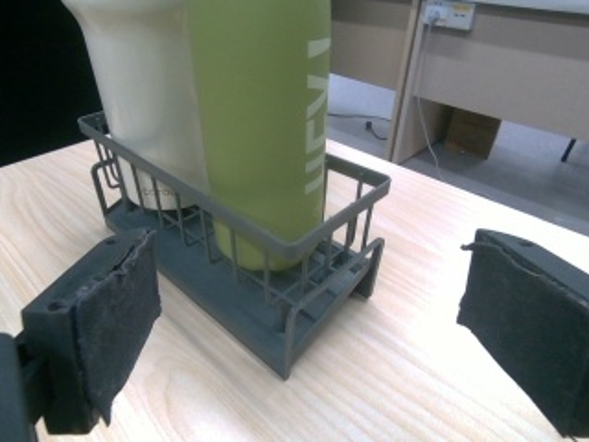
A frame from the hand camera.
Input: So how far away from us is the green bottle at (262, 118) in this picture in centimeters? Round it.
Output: about 19cm
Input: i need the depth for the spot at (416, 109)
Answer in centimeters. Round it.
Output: about 175cm
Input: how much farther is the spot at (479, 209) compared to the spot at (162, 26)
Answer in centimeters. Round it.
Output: about 18cm
